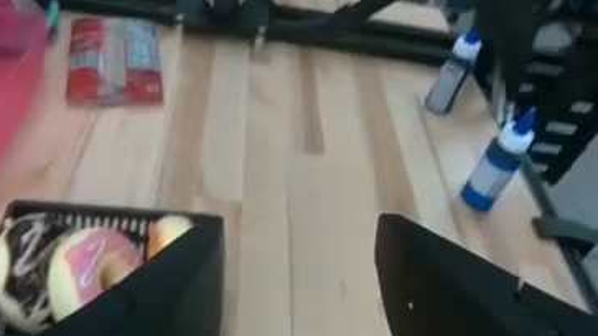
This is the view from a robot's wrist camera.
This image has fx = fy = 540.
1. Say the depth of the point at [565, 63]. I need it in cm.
about 80.3 centimetres
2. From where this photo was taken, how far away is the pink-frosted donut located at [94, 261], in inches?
about 13.9 inches
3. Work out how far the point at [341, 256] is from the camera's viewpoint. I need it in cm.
about 49.1 centimetres
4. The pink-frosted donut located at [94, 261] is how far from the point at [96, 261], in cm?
about 0.1 centimetres
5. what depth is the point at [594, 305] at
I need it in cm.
about 51.6 centimetres
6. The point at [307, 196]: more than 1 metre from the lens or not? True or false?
false
